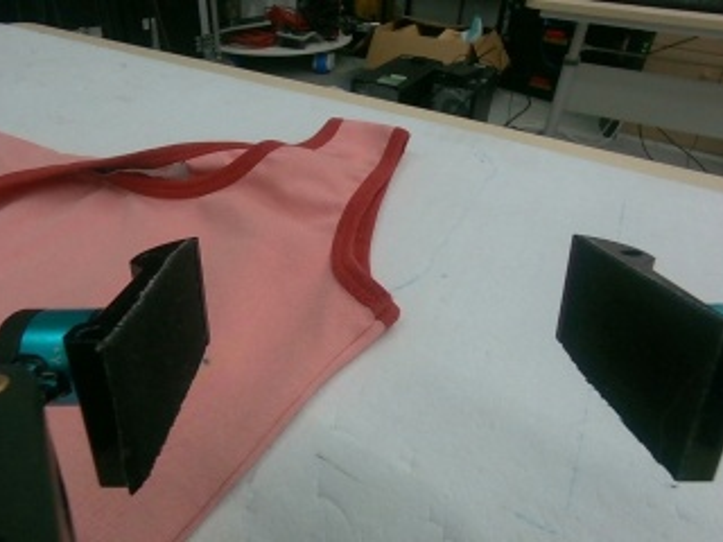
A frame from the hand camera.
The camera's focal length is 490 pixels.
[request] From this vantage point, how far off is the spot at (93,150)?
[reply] I'd say 29.1 centimetres.
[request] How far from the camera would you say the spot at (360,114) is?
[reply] Depth: 36.1 centimetres.
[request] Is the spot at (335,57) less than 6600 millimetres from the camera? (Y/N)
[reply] Y
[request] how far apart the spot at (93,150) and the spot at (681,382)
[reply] Just about 31.5 centimetres.
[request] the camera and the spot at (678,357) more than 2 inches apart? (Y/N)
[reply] Y
